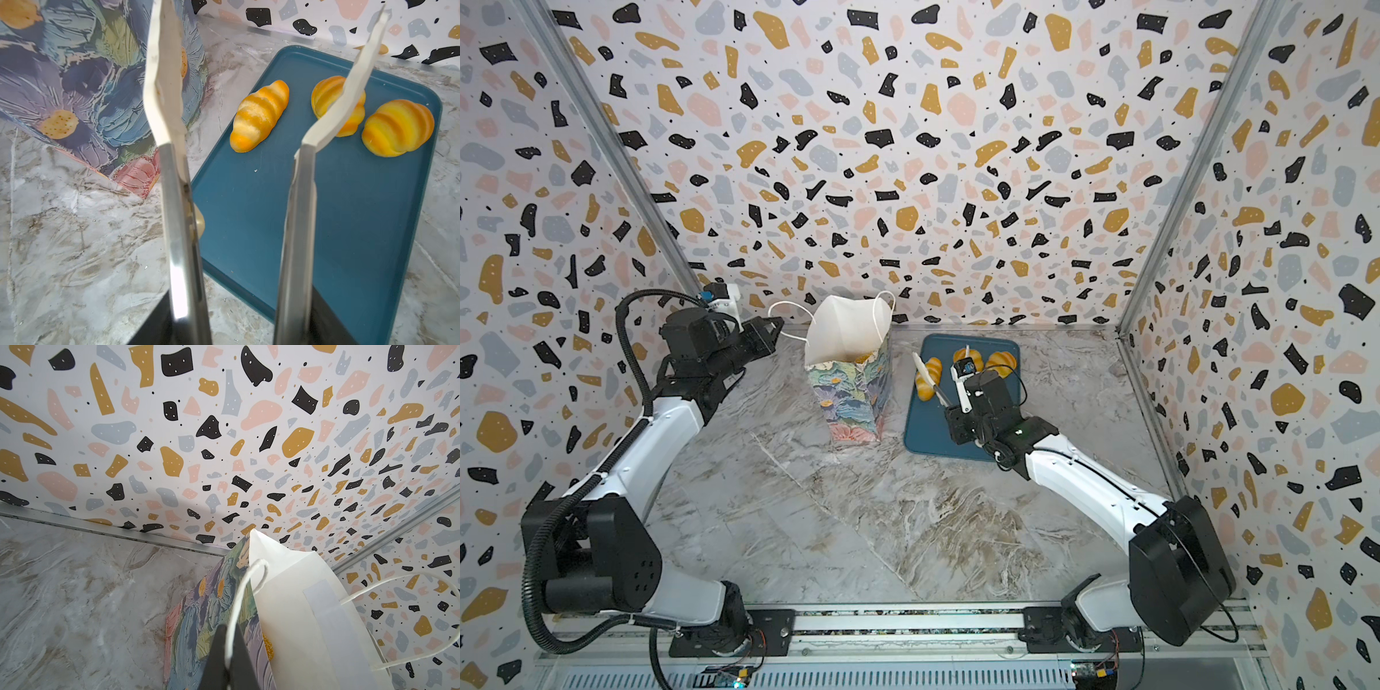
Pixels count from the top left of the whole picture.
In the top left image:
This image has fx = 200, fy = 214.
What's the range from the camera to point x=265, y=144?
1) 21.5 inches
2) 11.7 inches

2)

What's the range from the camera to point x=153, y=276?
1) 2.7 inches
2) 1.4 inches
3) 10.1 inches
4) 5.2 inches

3)

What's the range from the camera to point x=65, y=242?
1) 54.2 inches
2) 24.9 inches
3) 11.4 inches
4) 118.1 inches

3)

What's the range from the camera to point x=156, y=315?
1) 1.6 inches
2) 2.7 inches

2)

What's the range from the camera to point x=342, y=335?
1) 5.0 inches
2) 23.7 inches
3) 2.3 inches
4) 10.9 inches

3)

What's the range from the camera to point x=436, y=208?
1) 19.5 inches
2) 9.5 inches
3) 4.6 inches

2)

